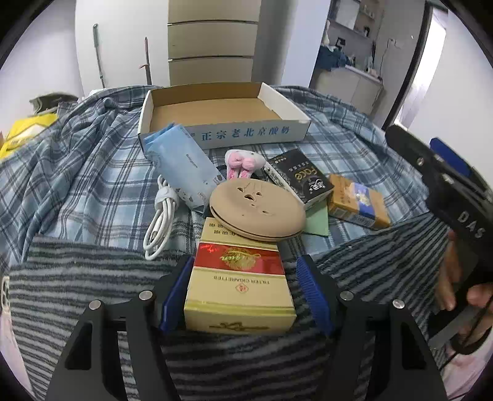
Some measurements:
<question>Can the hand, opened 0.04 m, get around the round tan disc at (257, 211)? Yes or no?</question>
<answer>no</answer>
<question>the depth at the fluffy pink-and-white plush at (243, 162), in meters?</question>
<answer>0.194 m</answer>
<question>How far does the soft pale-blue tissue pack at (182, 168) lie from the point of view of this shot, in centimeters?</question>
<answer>14.8 cm</answer>
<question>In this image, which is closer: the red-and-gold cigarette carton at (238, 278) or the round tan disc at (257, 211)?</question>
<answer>the red-and-gold cigarette carton</answer>
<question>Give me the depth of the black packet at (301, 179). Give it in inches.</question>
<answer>7.2 in</answer>
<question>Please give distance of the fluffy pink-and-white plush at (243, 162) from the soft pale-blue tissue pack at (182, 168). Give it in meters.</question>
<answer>0.069 m</answer>
